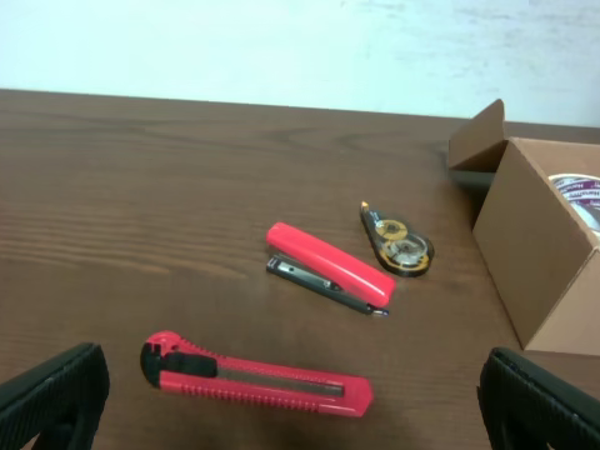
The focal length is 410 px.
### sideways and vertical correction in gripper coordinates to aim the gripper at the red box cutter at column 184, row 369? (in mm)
Shift 65 mm to the left and 115 mm down.

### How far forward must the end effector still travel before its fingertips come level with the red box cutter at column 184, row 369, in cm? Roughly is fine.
Around 11 cm to go.

